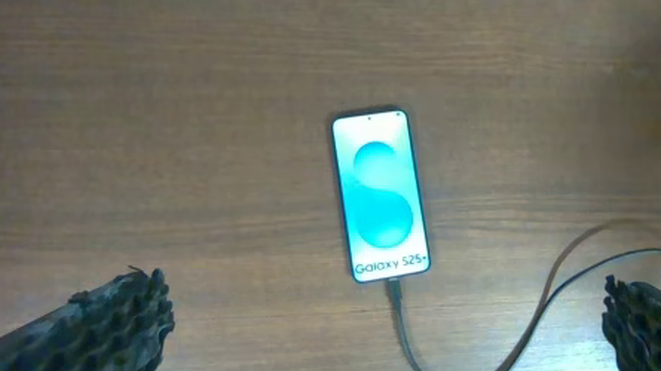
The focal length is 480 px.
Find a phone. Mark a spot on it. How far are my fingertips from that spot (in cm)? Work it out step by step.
Where the fingertips would meet: at (392, 303), depth ≈ 9.5 cm
Phone: at (385, 223), depth ≈ 46.1 cm
Ahead = object depth - fingertip depth = 46.1 - 9.5 = 36.6 cm
Right of the fingertips ≈ -1.0 cm
Down from the fingertips ≈ 5.2 cm
Total distance = √(ahead² + right² + down²) = √(36.6² + (-1.0)² + 5.2²) = 37.0 cm
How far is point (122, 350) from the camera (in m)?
0.08
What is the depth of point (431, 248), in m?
0.47
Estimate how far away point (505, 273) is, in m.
0.48
